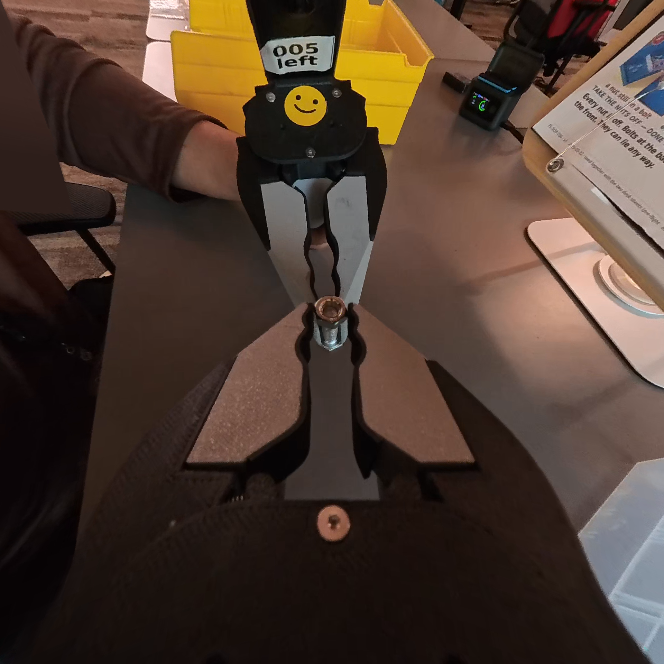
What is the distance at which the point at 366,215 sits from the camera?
0.556 feet

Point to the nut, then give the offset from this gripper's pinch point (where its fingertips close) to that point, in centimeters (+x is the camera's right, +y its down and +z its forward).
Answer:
[330, 312], offset (-0.1, 0.3, -0.4)

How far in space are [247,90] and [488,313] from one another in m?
0.36

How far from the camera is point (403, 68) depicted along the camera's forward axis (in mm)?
322

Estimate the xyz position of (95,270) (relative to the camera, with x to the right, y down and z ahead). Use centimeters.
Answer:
(-95.5, -24.6, 112.4)

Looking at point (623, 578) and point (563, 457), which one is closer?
point (623, 578)

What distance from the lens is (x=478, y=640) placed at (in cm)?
3.8

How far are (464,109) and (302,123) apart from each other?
0.47 metres

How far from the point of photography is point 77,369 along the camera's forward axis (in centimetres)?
27.8

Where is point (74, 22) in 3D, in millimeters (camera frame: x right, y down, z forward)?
(-2000, -2403, 2167)

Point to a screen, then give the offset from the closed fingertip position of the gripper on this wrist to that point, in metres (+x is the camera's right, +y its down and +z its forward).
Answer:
(483, 104), offset (0.246, -0.356, 0.299)

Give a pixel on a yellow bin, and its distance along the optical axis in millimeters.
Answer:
(380, 72), 322 millimeters

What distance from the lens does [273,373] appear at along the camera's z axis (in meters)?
0.09

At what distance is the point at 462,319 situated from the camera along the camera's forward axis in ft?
0.89

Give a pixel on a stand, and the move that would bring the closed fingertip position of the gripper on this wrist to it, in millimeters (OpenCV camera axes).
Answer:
[588, 201], offset (214, -95, 79)

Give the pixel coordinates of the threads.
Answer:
(330, 335)

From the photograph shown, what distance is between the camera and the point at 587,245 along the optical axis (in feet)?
1.13

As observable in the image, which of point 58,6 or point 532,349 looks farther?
point 58,6

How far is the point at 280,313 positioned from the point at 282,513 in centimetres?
20.8

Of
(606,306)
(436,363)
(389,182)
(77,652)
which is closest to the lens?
(77,652)

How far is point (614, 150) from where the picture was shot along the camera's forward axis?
23.3 cm

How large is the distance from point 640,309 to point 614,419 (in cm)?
14.3
